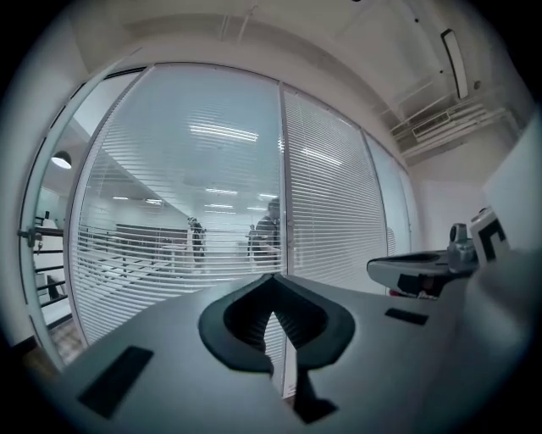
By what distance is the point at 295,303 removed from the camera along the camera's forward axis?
0.074 m

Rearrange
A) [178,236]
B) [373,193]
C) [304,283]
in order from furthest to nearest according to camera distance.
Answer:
[373,193]
[178,236]
[304,283]

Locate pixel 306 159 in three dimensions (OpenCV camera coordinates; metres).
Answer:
(0.178, -0.287, 0.615)

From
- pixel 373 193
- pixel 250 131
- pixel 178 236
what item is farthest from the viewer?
pixel 373 193

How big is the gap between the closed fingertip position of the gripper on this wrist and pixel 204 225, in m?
0.383

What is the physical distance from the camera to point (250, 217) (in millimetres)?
474

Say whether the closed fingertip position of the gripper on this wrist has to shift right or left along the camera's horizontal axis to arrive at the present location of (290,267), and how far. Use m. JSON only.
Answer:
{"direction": "right", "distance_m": 0.068}

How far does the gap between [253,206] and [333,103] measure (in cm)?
120.7

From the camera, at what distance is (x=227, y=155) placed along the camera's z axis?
1.520ft

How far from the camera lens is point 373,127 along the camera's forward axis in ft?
3.728

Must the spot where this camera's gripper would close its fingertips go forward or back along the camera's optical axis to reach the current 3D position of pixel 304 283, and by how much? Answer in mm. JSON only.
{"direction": "back", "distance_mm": 25}

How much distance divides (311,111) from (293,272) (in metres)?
0.989

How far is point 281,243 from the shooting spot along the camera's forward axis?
505mm

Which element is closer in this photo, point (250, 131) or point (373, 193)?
point (250, 131)

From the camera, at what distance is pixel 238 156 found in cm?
48.2

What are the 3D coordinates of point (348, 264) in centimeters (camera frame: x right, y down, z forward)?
(42.5, 27.1, 62.7)

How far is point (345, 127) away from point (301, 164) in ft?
2.345

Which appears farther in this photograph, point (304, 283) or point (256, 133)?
point (256, 133)

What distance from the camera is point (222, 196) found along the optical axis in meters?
0.442

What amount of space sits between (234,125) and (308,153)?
15.58 inches

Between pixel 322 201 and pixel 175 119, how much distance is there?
0.766 meters

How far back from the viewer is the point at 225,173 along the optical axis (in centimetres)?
45.5

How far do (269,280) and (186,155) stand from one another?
0.519 meters

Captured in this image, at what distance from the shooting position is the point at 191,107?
414 mm

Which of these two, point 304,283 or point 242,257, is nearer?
point 304,283

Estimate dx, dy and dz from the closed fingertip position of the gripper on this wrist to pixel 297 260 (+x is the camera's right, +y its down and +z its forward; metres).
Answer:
(0.099, 0.137, 0.405)

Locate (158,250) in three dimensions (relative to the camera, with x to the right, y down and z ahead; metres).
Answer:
(-0.375, 0.116, 0.332)
